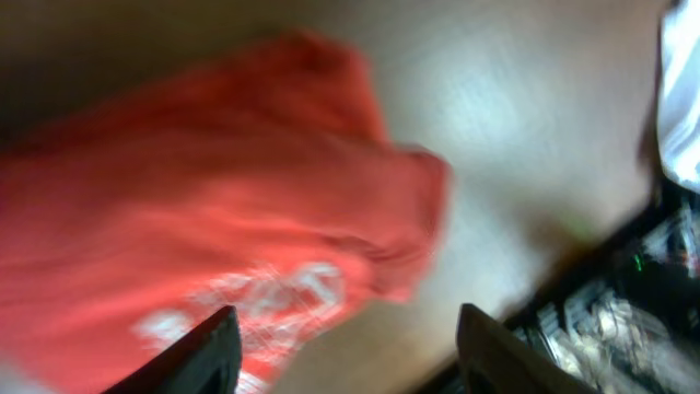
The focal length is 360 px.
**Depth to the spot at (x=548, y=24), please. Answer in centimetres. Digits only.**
26.2

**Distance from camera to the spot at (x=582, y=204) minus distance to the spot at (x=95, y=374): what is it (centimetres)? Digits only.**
15.2

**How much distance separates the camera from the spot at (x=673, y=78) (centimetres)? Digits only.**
33.6

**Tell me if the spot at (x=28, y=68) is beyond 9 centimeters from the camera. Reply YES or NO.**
YES.

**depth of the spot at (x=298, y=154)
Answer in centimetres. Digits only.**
20.5

